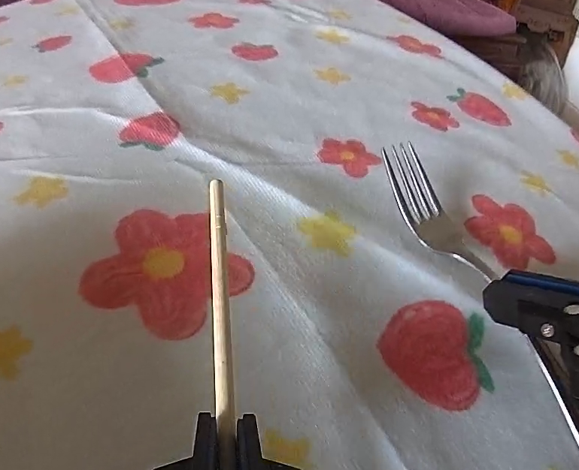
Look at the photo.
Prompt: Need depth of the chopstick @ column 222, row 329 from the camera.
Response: 14.5 centimetres

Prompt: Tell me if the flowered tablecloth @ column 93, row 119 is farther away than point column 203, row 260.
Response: yes

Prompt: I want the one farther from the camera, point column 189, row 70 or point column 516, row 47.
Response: point column 516, row 47

